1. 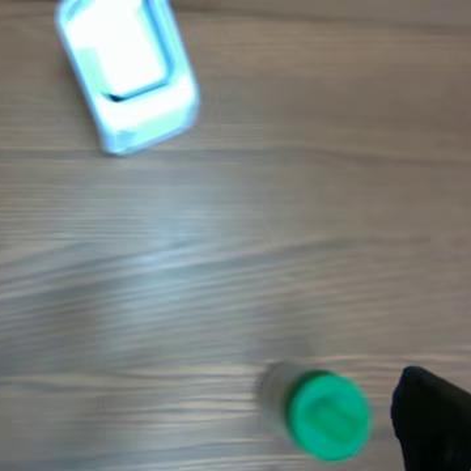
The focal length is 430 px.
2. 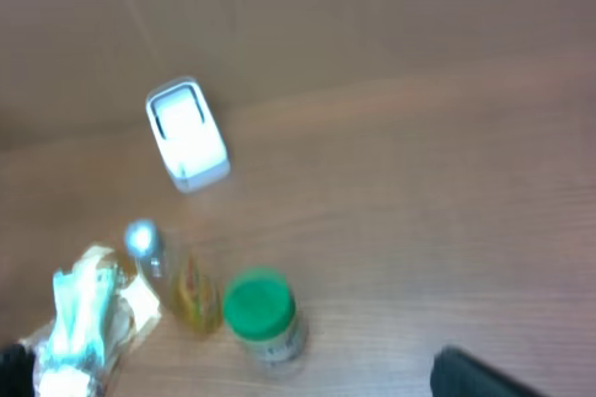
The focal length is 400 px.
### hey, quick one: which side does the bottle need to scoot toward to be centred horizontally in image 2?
right

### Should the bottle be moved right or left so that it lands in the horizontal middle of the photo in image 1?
left

